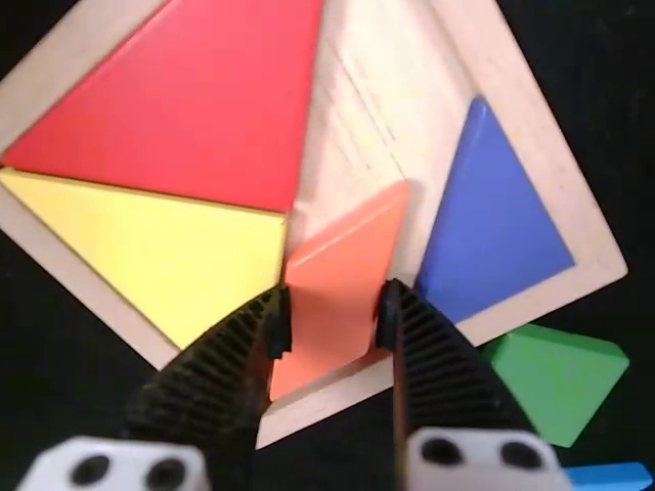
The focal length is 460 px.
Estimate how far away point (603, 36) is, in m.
0.097
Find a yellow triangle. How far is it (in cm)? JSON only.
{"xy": [169, 251], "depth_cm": 11.6}
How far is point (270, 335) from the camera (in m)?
0.111
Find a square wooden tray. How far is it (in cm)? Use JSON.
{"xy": [542, 153], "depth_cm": 10.3}
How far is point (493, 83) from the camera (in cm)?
9.7
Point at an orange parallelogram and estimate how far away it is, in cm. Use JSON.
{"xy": [343, 266], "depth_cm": 11.7}
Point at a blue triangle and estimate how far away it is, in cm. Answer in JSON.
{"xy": [496, 215], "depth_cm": 10.9}
